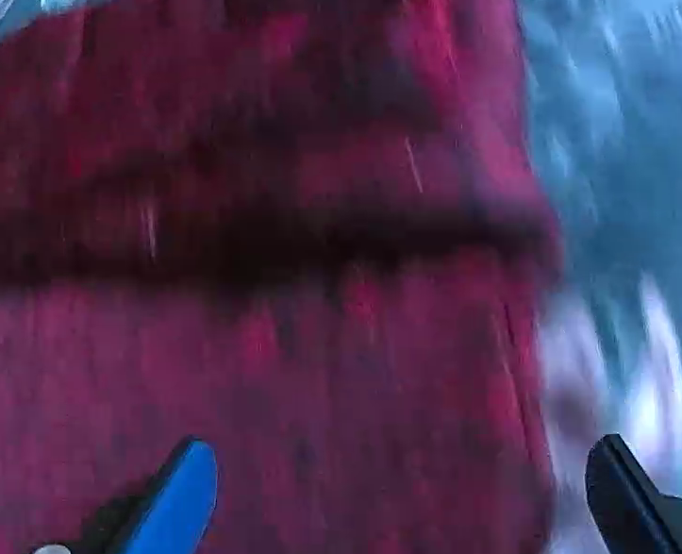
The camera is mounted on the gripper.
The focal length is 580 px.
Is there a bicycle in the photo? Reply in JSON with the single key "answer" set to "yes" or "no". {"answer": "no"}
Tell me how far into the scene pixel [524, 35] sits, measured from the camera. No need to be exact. About 20 cm.
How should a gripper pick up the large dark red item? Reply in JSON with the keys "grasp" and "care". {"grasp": "pinch a fold or a free edge between the fingers", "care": "lift slowly so it doesn't snag or drag other things along"}
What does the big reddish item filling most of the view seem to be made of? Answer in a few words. Soft woven fabric
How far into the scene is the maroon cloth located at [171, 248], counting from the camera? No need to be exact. About 16 cm.
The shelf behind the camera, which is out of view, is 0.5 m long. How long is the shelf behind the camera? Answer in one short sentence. The shelf behind the camera is 0.5 m long.
